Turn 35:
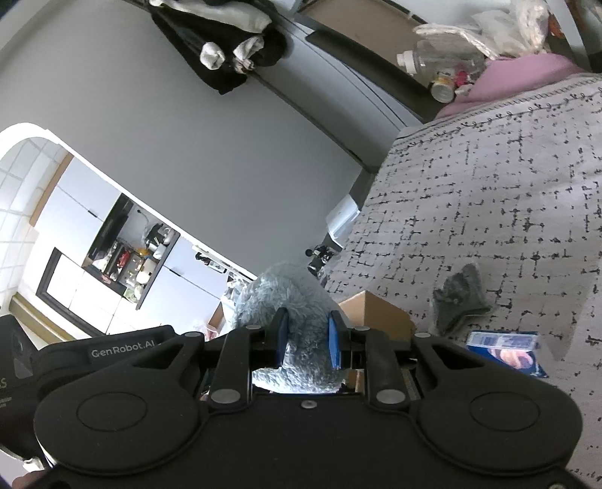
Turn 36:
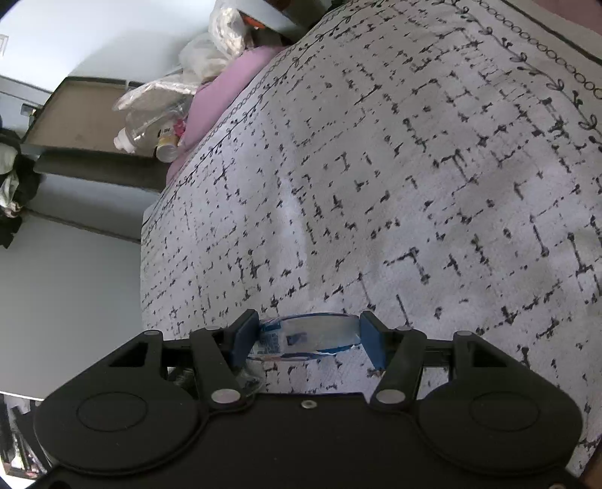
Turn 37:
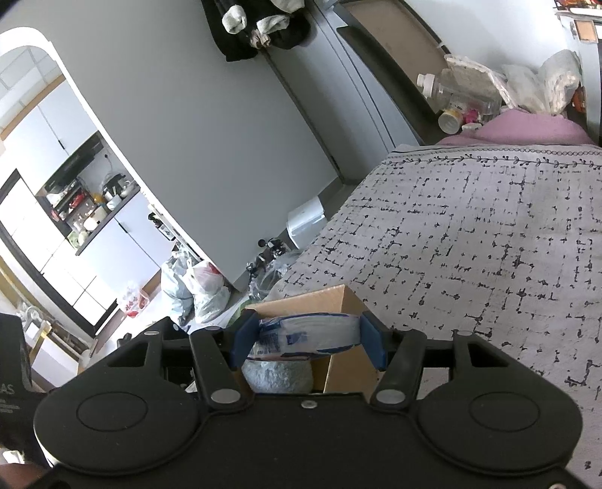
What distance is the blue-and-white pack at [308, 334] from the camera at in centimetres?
The distance between the lens and the blue-and-white pack at [308, 334] is 12.6 cm.
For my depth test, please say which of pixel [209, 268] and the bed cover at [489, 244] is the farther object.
Checking pixel [209, 268] against the bed cover at [489, 244], the farther from the camera turns out to be pixel [209, 268].
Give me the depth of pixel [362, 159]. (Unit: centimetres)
Pixel [362, 159] has a depth from the camera of 143.3 cm.
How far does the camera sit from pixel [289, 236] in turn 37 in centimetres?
In camera coordinates, pixel [289, 236] in turn 37 has a depth of 132.6 cm.
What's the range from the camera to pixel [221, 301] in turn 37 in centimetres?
The distance between the lens and pixel [221, 301] in turn 37 is 134.8 cm.
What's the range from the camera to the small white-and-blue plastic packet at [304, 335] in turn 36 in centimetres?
Measured from the camera, the small white-and-blue plastic packet at [304, 335] in turn 36 is 12.7 cm away.
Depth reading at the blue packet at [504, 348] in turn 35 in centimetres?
The image puts the blue packet at [504, 348] in turn 35 at a depth of 16.4 cm.
